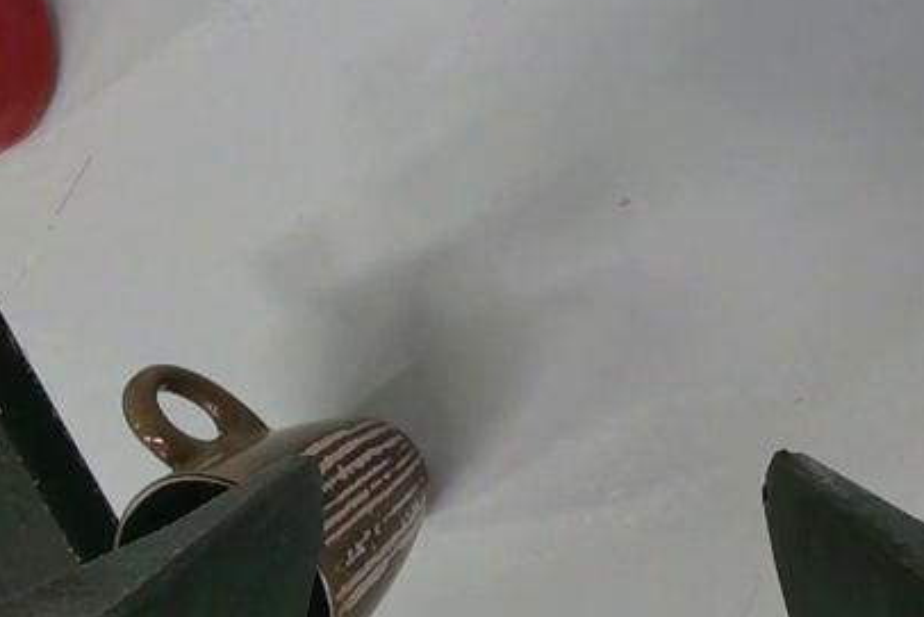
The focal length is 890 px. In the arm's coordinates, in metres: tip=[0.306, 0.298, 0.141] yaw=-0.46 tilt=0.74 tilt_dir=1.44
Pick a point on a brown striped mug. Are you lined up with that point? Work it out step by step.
Brown striped mug: at (347, 513)
Going straight down, the gripper lands at: (664, 348)
Gap right in the image ≈ -0.073 m
Gap up in the image ≈ -0.037 m
Image right, in the arm's axes = (cos(yaw), sin(yaw)) = (cos(-0.46), sin(-0.46)) = (0.896, -0.444)
Image up, in the arm's axes = (-sin(yaw), cos(yaw)) = (0.444, 0.896)
Move = gap right × image right + gap up × image up = -0.073 × (0.896, -0.444) + (-0.037) × (0.444, 0.896) = (-0.082, -0.001) m
Goal = tip + move = (0.306, 0.298) + (-0.082, -0.001) = (0.224, 0.297) m
Length of the move = √((-0.082)² + (-0.001)²) = 0.082 m
Lined up (within 0.02 m)? 0.082 ≥ 0.02, so no
